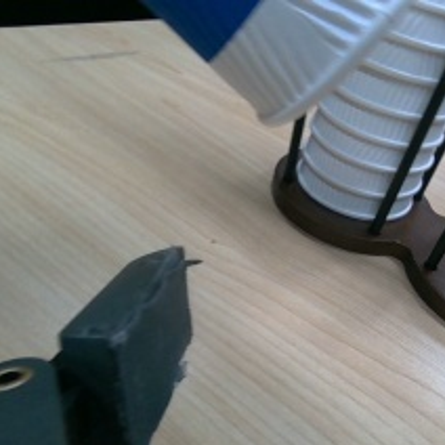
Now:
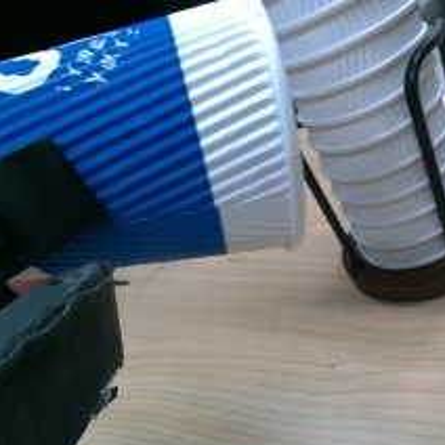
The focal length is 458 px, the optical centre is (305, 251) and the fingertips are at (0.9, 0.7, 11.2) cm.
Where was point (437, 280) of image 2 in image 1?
[350, 233]
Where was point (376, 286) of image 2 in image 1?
[295, 204]
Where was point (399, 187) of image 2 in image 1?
[381, 132]
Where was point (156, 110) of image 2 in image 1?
out of view
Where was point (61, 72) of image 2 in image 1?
out of view
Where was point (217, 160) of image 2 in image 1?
out of view
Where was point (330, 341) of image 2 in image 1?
[223, 222]
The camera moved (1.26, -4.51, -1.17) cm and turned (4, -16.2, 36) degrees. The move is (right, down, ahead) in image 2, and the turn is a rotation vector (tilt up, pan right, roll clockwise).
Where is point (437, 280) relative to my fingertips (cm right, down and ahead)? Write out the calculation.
In image 1: (350, 233)
Lens distortion: small
Corrected for the turn = (350, 233) rotated by (-4, 16.2, -36) degrees = (468, 197)
Shift in y = 197 − 280 = -83 px
Pixels from centre = 197 − 251 = -54 px
Depth = (focal length × move down − pixels from centre × move ahead) / shift = (458 × (-4.51) − (-54) × (-1.17)) / (-83) = (-2065.58 − 63.18) / (-83) = -2128.76 / (-83) = 25.6 cm
Right of the camera = (x − centre x) × depth / focal length = (437 − 305) × 25.6 / 458 = 7.4 cm
Down from the camera = (y − centre y) × depth / focal length = (280 − 251) × 25.6 / 458 = 1.6 cm
Offset = (right, down, depth) − fingertips = (7.4, 1.6, 25.6) − (0.9, 0.7, 11.2) = (6.5, 0.9, 14.4) cm
Between the fingers? no
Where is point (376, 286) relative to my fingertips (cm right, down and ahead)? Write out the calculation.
In image 1: (295, 204)
Lens distortion: small
Corrected for the turn = (295, 204) rotated by (-4, 16.2, -36) degrees = (401, 208)
Shift in y = 208 − 286 = -78 px
Pixels from centre = 208 − 251 = -43 px
Depth = (focal length × move down − pixels from centre × move ahead) / shift = (458 × (-4.51) − (-43) × (-1.17)) / (-78) = (-2065.58 − 50.31) / (-78) = -2115.89 / (-78) = 27.1 cm
Right of the camera = (x − centre x) × depth / focal length = (376 − 305) × 27.1 / 458 = 4.2 cm
Down from the camera = (y − centre y) × depth / focal length = (286 − 251) × 27.1 / 458 = 2.1 cm
Offset = (right, down, depth) − fingertips = (4.2, 2.1, 27.1) − (0.9, 0.7, 11.2) = (3.3, 1.4, 15.9) cm
Between the fingers? no
